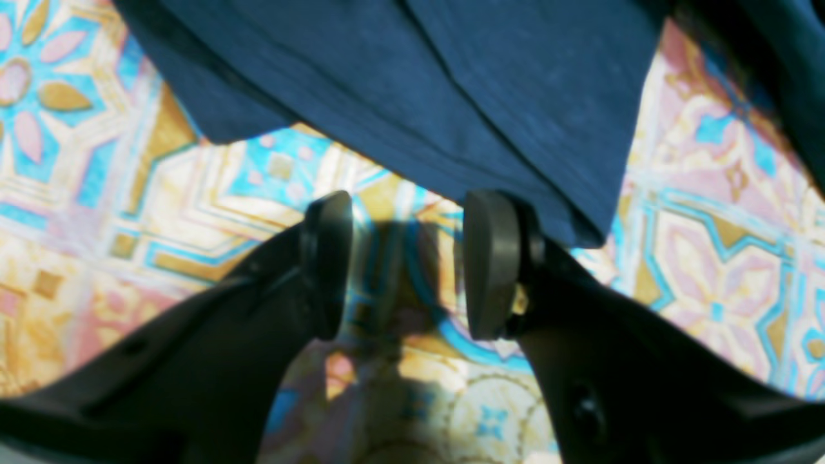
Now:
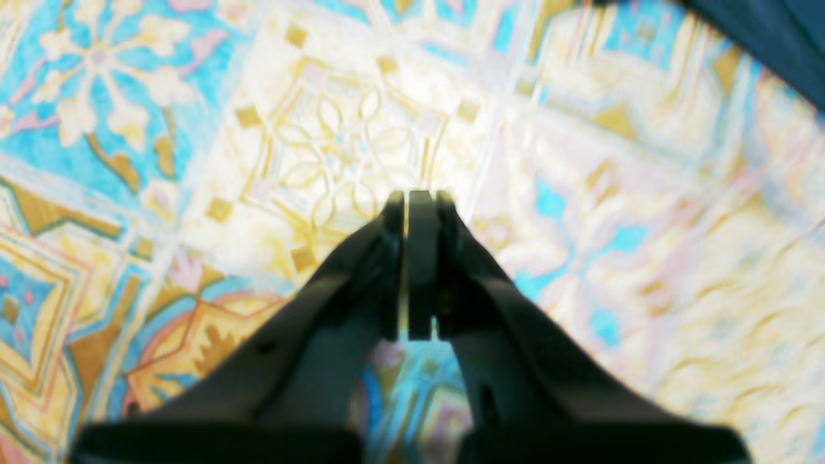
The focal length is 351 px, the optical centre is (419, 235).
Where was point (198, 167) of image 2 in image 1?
out of view
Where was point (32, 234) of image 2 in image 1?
out of view
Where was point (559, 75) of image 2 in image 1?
[158, 213]
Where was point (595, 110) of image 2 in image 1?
[211, 253]
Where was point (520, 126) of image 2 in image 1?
[102, 286]
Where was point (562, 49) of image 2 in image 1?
[163, 177]
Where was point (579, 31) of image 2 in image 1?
[188, 152]
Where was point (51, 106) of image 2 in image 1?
out of view
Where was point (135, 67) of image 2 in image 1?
out of view
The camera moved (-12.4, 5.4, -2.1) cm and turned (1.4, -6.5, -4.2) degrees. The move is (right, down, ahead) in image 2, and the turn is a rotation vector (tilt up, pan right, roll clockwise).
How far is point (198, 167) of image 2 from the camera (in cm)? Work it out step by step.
Match in image 1: out of view, so can't triangulate
Depth: about 12.4 cm
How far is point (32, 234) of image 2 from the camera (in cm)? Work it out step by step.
Match in image 1: out of view, so can't triangulate
Depth: about 12.0 cm
